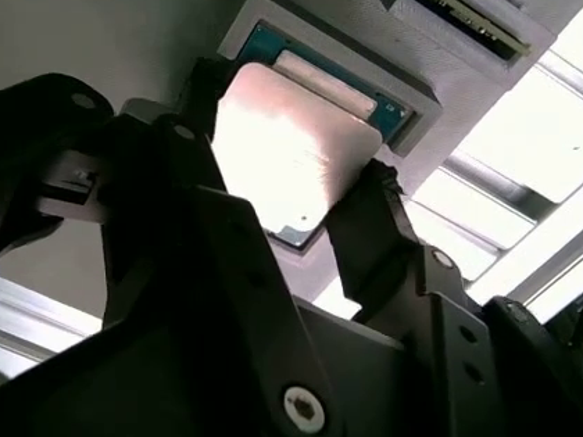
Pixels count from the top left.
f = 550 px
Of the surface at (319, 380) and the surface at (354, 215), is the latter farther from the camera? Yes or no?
yes

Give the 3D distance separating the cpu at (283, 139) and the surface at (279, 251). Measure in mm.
40 millimeters

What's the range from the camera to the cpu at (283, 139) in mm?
143 millimeters

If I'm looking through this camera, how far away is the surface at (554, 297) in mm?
209 millimeters

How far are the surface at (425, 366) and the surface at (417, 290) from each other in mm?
23 millimeters

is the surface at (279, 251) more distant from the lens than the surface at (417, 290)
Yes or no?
yes

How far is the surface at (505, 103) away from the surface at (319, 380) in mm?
122 millimeters

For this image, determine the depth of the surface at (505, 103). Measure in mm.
162 millimeters

